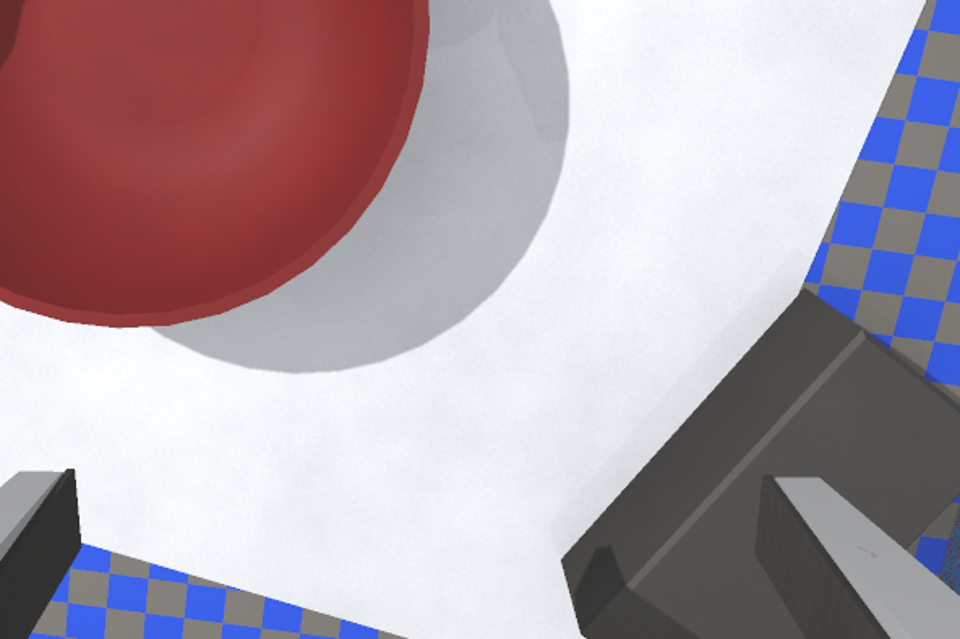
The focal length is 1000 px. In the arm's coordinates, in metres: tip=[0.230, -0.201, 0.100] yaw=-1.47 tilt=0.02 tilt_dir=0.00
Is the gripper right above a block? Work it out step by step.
Block: pixel (745, 432)
Going straight down, the gripper lands at: (414, 270)
Offset right in the image: about 0.076 m
Offset up in the image: about -0.032 m
Image right, in the arm's axes = (cos(yaw), sin(yaw)) = (cos(-1.47), sin(-1.47)) = (0.101, -0.995)
Image up, in the arm's axes = (-sin(yaw), cos(yaw)) = (0.995, 0.101)
Move = offset right * image right + offset up * image up = 0.076 * (0.101, -0.995) + (-0.032) * (0.995, 0.101) = (-0.024, -0.079) m
Target = tip + move = (0.230, -0.201) + (-0.024, -0.079) = (0.206, -0.280) m
Distance to move = sqrt((-0.024)^2 + (-0.079)^2) = 0.083 m
Lined up (within 0.02 m)? 0.083 >= 0.02, so no
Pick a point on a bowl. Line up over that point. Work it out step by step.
Bowl: pixel (111, 67)
Going straight down, the gripper lands at: (414, 270)
Offset right in the image: about -0.071 m
Offset up in the image: about 0.050 m
Image right, in the arm's axes = (cos(yaw), sin(yaw)) = (cos(-1.47), sin(-1.47)) = (0.101, -0.995)
Image up, in the arm's axes = (-sin(yaw), cos(yaw)) = (0.995, 0.101)
Move = offset right * image right + offset up * image up = -0.071 * (0.101, -0.995) + 0.050 * (0.995, 0.101) = (0.043, 0.076) m
Target = tip + move = (0.230, -0.201) + (0.043, 0.076) = (0.273, -0.125) m
Distance to move = sqrt(0.043^2 + 0.076^2) = 0.087 m
Lined up to begin with (within 0.02 m)? 0.087 >= 0.02, so no
